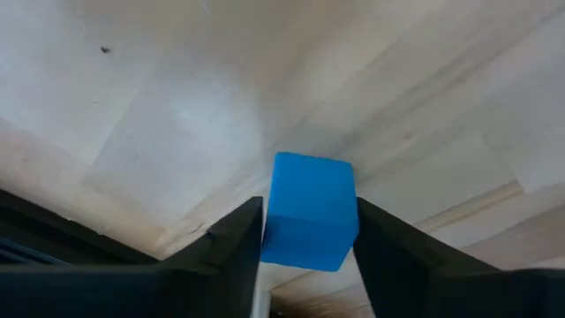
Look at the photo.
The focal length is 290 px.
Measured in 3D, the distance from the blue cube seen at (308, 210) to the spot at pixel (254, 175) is 34 millimetres.
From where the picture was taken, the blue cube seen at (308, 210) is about 90 millimetres away.
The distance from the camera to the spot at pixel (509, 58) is 79 millimetres.
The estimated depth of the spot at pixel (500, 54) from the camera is 78 millimetres.
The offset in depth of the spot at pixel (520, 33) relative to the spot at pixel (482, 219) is -50 millimetres.
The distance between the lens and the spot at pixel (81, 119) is 105 millimetres.
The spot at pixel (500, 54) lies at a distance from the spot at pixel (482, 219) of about 77 millimetres.
